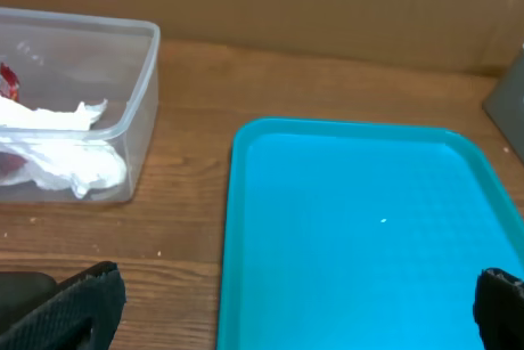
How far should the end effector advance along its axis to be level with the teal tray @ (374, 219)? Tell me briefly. Looks like 23.6 cm.
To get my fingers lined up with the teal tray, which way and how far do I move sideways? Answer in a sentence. My estimate is 7.5 cm right.
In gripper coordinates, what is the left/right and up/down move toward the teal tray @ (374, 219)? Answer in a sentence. You'd move 7.5 cm right and 15.4 cm down.
